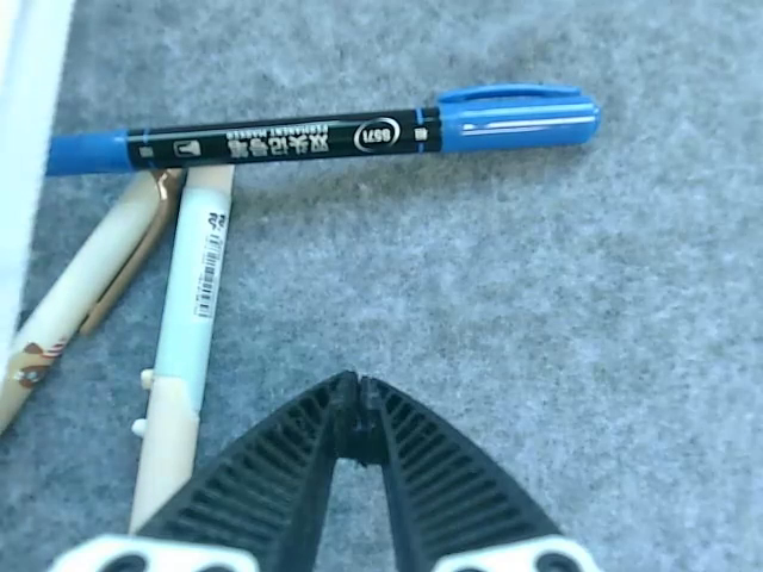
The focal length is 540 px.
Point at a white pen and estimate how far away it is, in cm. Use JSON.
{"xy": [175, 380], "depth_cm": 13.3}
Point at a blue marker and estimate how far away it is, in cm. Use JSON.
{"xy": [509, 116], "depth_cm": 13.2}
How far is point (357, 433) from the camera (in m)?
0.11
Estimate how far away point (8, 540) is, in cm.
13.9
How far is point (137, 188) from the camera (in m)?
0.14
